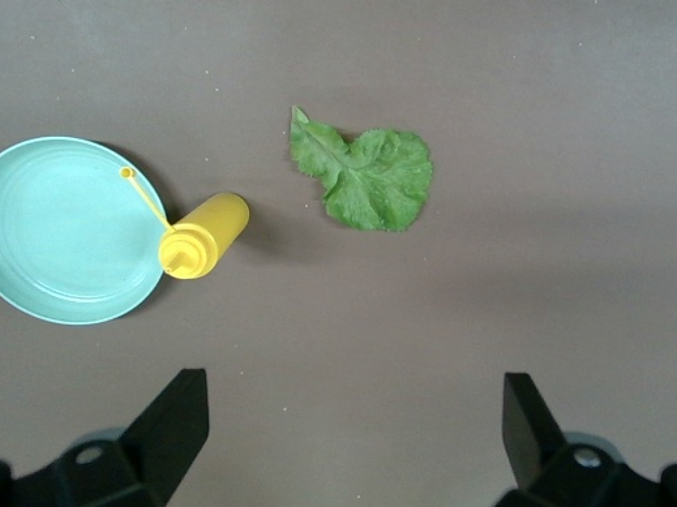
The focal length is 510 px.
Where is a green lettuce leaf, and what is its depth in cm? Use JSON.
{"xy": [364, 177], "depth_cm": 53.9}
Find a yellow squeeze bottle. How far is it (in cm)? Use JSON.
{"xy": [206, 233], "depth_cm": 40.6}
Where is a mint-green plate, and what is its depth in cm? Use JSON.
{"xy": [51, 231], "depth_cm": 52.8}
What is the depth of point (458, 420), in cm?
61.2
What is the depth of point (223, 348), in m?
0.57
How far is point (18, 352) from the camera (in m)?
0.56
